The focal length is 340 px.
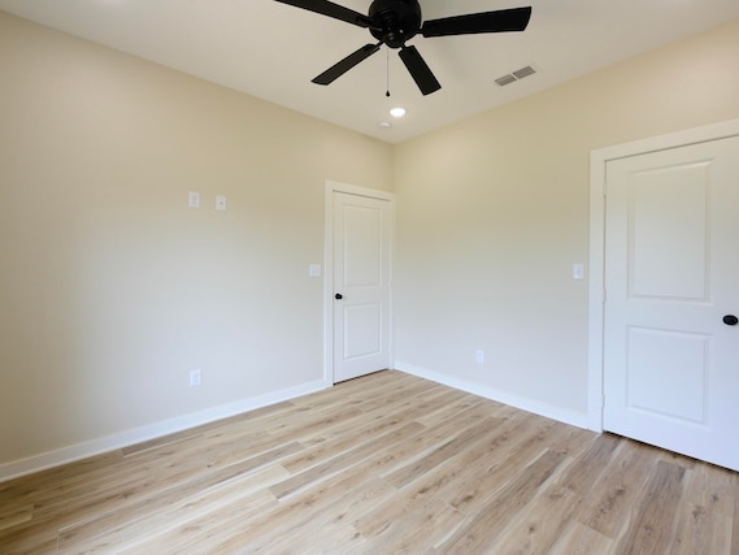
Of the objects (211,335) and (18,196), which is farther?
(211,335)

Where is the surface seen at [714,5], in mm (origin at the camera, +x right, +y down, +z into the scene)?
(2012, -1578, 1904)

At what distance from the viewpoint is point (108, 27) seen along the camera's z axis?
2297 mm

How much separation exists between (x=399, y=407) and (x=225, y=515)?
1.68 metres

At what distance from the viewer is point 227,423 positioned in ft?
9.56

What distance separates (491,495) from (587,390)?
1.33 meters

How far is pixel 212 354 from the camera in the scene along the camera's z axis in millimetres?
2957

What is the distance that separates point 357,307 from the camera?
399 centimetres

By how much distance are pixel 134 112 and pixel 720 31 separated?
156 inches

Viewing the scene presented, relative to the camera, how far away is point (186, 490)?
2.06 metres

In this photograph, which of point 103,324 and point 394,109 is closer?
point 103,324

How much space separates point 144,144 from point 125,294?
43.6 inches

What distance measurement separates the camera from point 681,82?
7.27ft

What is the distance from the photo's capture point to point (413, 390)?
3.59m

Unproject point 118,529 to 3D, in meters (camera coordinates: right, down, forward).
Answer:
(-1.24, 1.25, 1.77)

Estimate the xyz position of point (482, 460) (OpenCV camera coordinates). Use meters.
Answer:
(0.77, 1.24, 2.29)

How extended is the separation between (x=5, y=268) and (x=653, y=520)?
3931mm

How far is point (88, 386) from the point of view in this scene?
2.44m

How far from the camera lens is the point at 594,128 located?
2.62m

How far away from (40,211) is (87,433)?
151 centimetres

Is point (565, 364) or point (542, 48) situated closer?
point (542, 48)
